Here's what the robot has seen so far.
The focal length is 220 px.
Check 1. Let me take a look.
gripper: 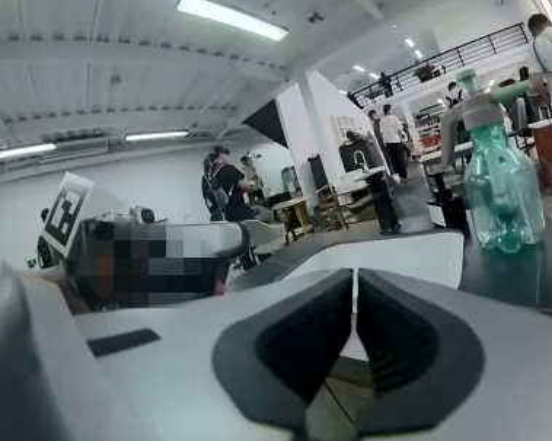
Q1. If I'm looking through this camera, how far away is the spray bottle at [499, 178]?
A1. 0.22 m.

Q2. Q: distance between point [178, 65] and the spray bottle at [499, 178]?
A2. 3.17 m.

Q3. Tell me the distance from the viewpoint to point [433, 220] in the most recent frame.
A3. 0.47 m.

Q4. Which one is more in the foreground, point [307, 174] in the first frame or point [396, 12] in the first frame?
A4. Point [396, 12] in the first frame.

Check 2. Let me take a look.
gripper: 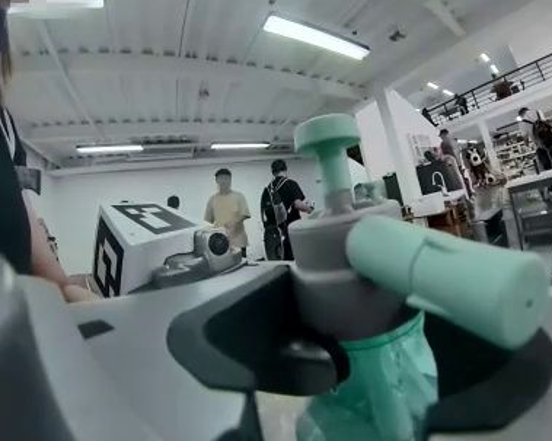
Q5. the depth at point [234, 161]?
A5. 5.30 m.

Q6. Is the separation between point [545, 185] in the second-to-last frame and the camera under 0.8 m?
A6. No.

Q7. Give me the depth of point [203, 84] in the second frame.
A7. 2.66 m.

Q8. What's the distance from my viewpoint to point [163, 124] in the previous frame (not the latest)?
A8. 4.07 m.

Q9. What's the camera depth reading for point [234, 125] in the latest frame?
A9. 4.09 m.

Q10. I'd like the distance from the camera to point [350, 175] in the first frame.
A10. 2.50 m.

